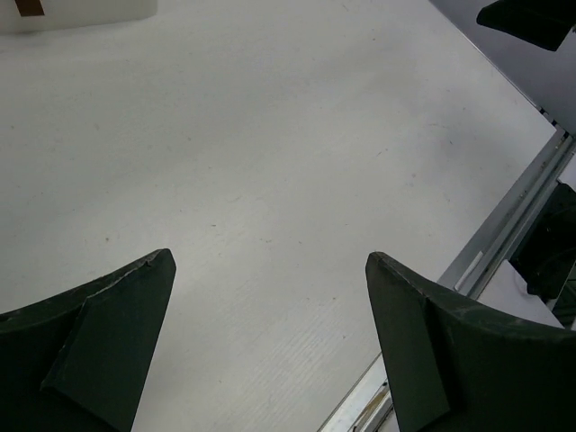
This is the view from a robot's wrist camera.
Q: distance between point (297,376) and point (236,376)?
Options: 1.0 inches | 2.2 inches
2.2 inches
Quick one: depth of point (42,395)?
Options: 4.2 inches | 2.8 inches
2.8 inches
Please report the distance between the lens and point (381,406).
Options: 19.5 inches | 12.8 inches | 5.6 inches | 8.5 inches
12.8 inches
